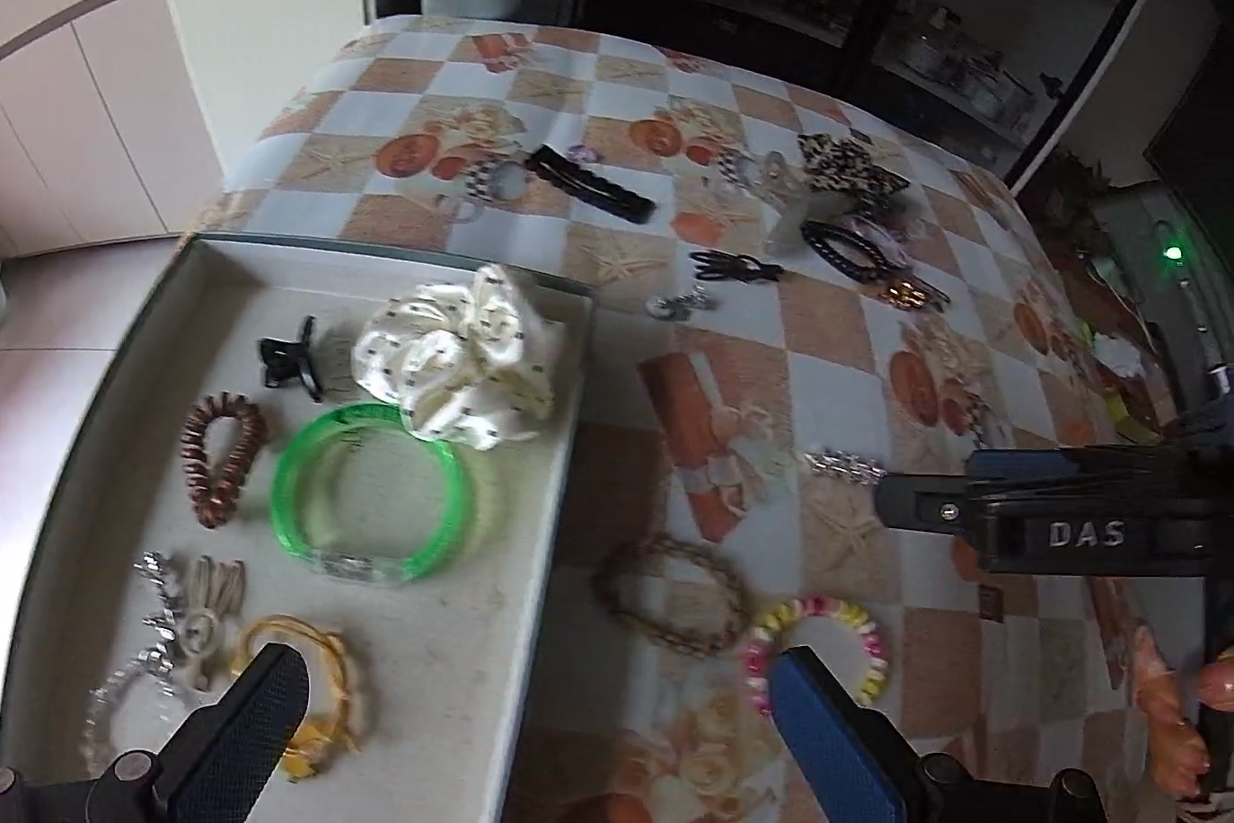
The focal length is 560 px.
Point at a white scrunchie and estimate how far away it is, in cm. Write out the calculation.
Location: (462, 359)
Edges: (403, 420), (533, 306)
Size in pixels = √((533 - 403)² + (420 - 306)²) = 173 px
Physical size ≈ 6.3 cm
Depth = focal length × physical size / size in pixels = 560 × 6.3 / 173 = 20.4 cm
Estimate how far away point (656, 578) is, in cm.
22.3
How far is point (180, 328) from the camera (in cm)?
23.6
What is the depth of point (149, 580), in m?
0.194
